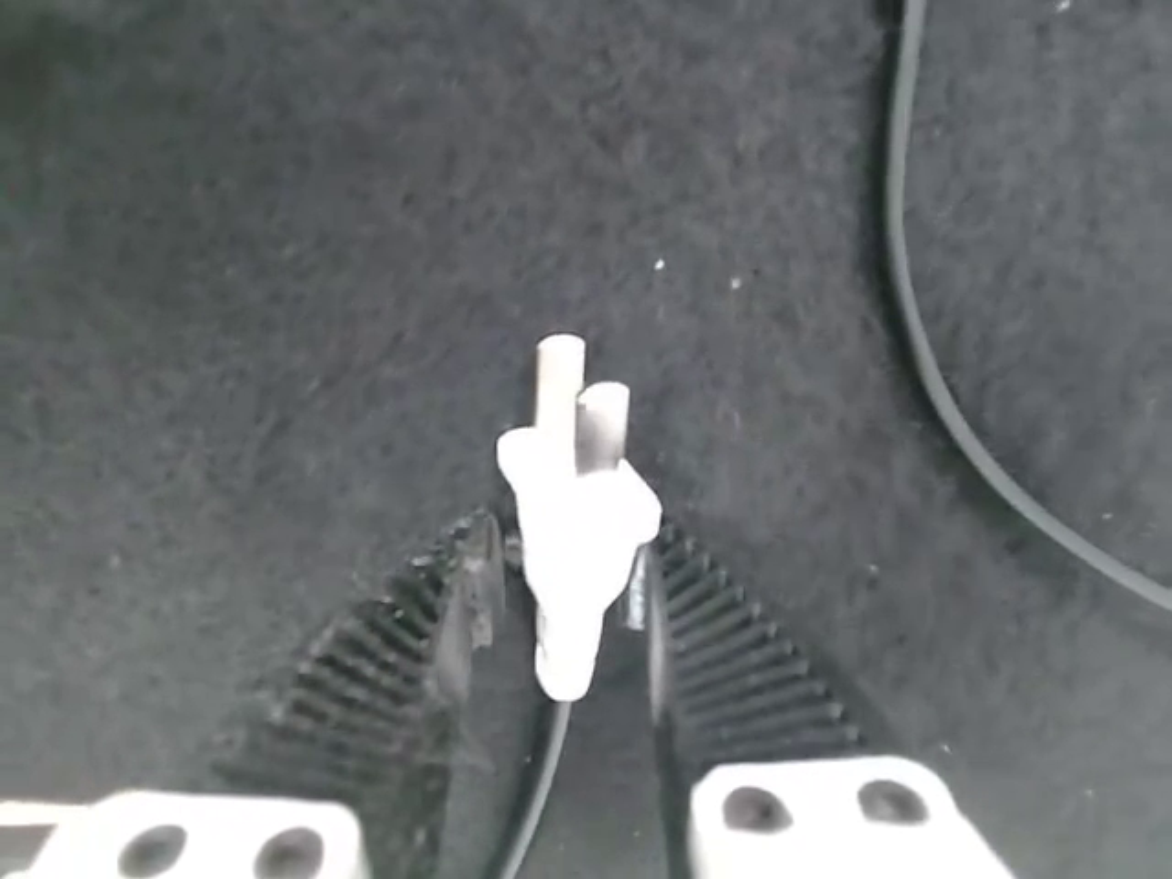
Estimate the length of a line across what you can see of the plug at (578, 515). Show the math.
True span: about 2.0 cm
Edge pixels: (518, 526), (658, 501)
Span in the image = sqrt((658 - 518)^2 + (526 - 501)^2) = 142 px
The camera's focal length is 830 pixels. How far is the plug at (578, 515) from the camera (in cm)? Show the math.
Distance from the camera = focal length * true span / span in the image = 830 * 2.0 / 142 = 11.7 cm
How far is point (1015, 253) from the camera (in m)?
0.113
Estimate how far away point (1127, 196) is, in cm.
11.1
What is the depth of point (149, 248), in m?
0.102
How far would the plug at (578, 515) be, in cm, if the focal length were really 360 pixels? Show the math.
Distance from the camera = focal length * true span / span in the image = 360 * 2.0 / 142 = 5.1 cm
